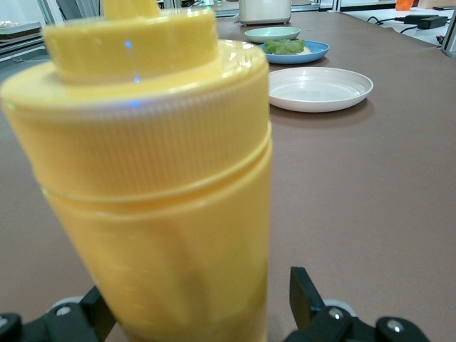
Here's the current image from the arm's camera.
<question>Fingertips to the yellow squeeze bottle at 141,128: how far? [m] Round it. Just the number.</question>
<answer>0.12</answer>
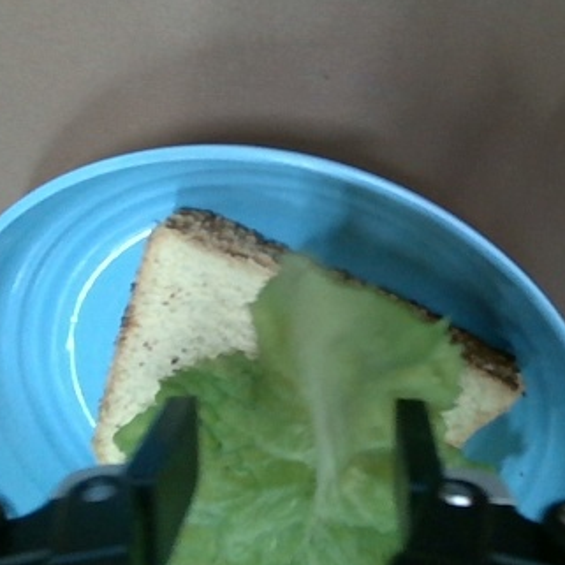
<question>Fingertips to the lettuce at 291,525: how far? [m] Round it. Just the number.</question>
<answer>0.03</answer>
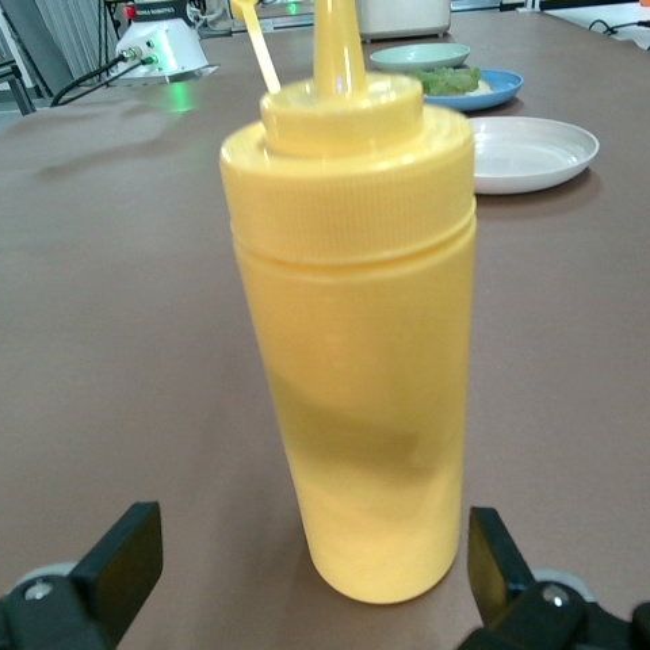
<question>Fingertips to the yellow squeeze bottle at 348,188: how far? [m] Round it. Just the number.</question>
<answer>0.11</answer>
